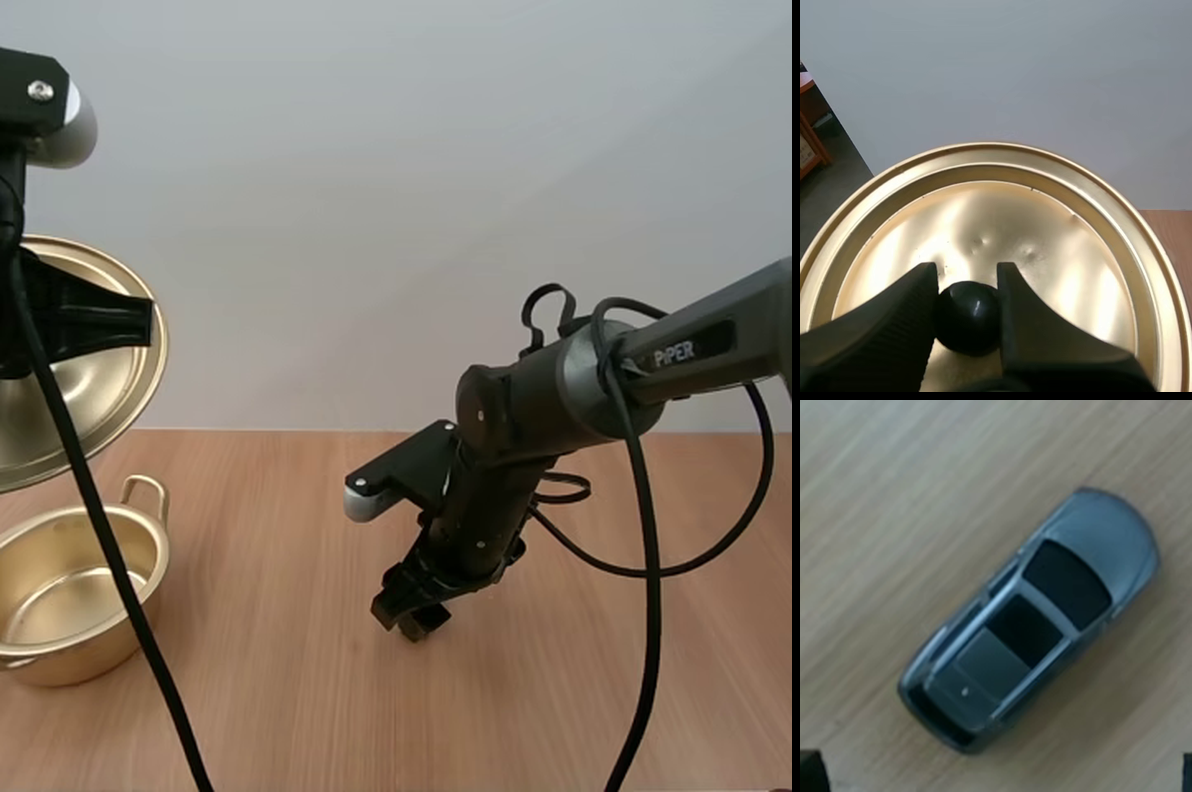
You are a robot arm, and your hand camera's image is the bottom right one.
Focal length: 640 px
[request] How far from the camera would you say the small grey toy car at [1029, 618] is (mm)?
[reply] about 131 mm
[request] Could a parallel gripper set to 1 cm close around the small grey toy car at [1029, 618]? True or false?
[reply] false
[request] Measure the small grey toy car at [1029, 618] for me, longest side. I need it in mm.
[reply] about 64 mm
